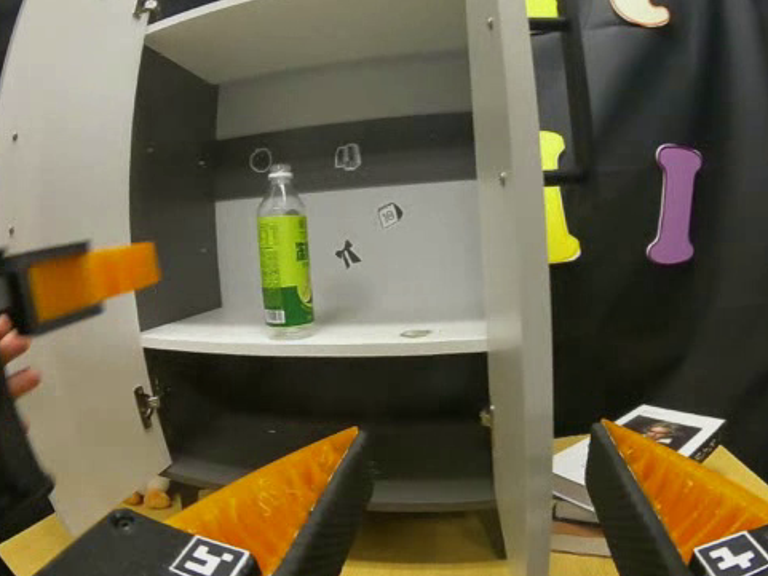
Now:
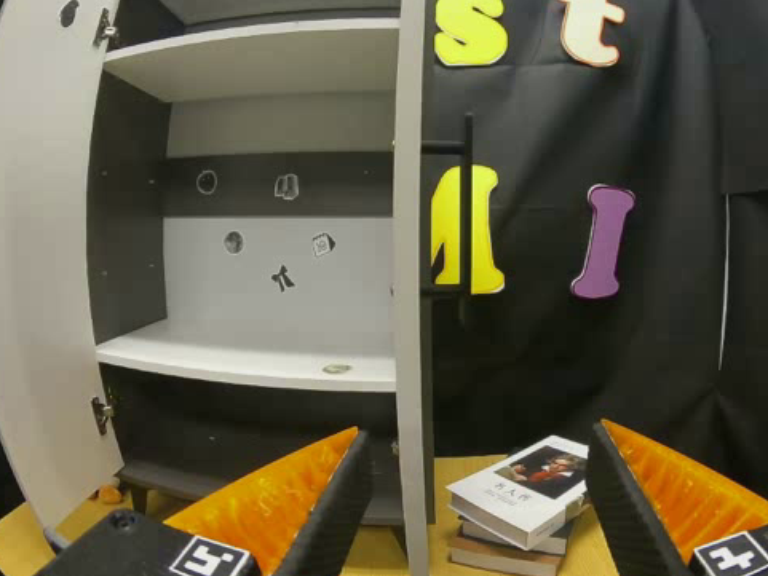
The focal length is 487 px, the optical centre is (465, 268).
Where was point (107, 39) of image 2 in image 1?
[148, 12]
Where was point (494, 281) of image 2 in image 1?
[570, 249]
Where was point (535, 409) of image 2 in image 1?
[623, 380]
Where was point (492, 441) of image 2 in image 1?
[583, 413]
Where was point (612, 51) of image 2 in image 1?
[662, 12]
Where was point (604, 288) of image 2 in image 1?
[679, 252]
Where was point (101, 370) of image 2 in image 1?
[146, 357]
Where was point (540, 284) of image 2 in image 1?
[616, 251]
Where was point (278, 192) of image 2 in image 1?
[338, 163]
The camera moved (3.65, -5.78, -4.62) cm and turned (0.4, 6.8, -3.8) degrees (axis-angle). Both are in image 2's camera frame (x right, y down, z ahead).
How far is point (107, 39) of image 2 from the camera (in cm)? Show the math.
Same point in image 1: (148, 12)
Lens distortion: too large to triangulate
Depth ≈ 42.2 cm
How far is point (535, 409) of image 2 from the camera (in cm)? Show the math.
Same point in image 1: (623, 380)
Lens distortion: too large to triangulate
Depth ≈ 113.2 cm
